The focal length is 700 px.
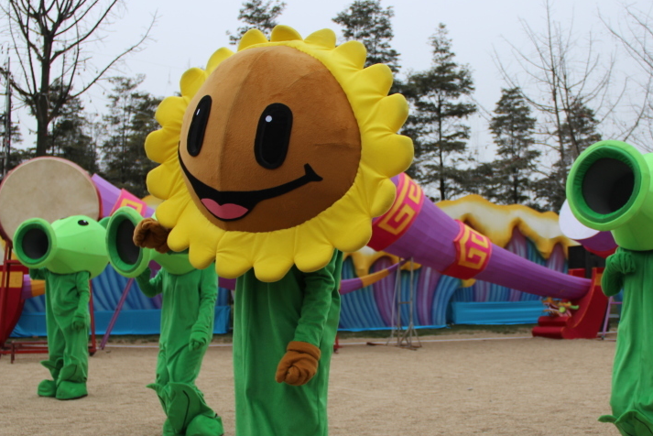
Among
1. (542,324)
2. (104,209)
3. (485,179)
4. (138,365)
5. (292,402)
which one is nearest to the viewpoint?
(292,402)

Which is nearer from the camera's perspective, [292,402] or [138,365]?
[292,402]

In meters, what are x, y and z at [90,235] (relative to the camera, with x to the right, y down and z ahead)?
(-2.26, 0.17, 6.90)

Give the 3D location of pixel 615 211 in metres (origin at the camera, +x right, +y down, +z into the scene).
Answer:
(1.61, -0.04, 3.84)

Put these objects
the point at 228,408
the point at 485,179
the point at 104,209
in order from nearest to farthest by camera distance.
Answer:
the point at 228,408
the point at 104,209
the point at 485,179

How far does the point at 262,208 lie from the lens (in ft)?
8.02

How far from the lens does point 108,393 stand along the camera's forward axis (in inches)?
278

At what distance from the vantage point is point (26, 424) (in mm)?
5577

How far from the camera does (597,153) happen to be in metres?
3.93

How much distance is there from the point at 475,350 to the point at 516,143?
60.2 ft

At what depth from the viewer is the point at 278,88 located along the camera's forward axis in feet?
8.05

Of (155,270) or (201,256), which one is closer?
(201,256)

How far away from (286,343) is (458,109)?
2407cm

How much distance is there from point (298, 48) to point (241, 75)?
0.83 feet

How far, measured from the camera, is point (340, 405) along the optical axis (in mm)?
6359

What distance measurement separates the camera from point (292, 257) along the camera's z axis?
241 cm

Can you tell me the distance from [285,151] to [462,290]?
12.2m

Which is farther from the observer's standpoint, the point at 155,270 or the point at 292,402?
the point at 155,270

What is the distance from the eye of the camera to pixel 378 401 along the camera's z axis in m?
6.56

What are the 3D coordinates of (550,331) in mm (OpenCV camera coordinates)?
(4161, 2095, 12764)

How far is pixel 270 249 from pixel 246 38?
0.86 m

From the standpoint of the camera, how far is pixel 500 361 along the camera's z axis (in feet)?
31.5

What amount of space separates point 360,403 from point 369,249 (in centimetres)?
636
